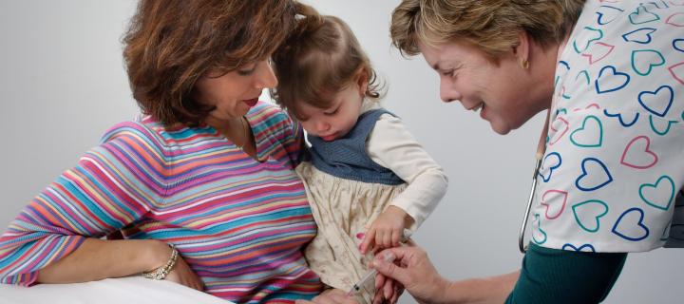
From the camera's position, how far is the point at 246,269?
4.64 feet

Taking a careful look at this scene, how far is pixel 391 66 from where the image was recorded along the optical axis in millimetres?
2395

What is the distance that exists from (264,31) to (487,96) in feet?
1.67

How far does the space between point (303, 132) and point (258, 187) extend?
36 centimetres

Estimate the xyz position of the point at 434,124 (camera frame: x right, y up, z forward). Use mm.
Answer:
(376, 110, 2430)

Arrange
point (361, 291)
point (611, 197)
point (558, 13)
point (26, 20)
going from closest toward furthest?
point (611, 197)
point (558, 13)
point (361, 291)
point (26, 20)

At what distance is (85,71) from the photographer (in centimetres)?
195

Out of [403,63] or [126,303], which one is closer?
[126,303]

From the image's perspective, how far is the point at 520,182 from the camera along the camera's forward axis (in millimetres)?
2439

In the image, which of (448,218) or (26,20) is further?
(448,218)

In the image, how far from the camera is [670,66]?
0.93 meters

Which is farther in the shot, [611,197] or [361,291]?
[361,291]

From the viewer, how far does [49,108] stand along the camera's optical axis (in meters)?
1.88

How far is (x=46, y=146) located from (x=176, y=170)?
2.54 ft

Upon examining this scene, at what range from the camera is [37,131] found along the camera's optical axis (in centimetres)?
186

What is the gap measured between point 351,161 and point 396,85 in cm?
95

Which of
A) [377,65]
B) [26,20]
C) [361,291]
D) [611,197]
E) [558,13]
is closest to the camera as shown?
[611,197]

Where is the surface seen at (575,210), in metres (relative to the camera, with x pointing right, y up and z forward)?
(0.35, -0.09, 0.91)

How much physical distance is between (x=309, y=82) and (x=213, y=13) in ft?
1.08

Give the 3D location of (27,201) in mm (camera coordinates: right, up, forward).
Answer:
(-981, -155, 1863)

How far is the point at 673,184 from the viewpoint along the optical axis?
910 millimetres

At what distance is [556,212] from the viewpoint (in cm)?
93

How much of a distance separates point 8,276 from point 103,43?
37.5 inches
